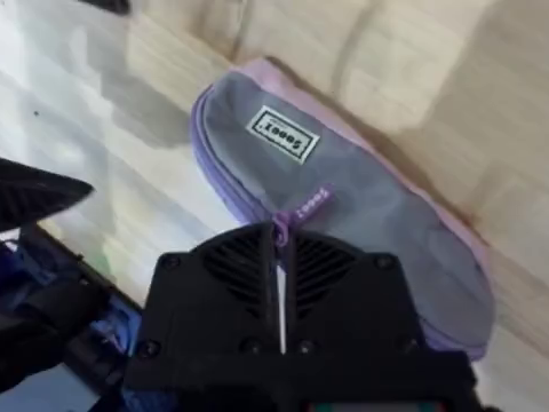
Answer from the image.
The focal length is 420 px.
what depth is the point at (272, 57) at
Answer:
28.5 centimeters.
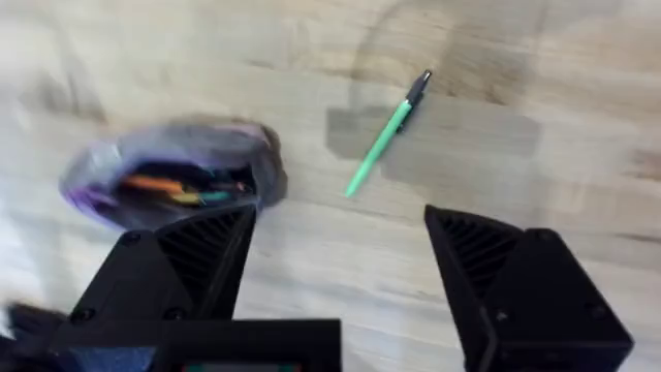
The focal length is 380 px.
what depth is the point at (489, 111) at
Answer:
34.8 centimeters.
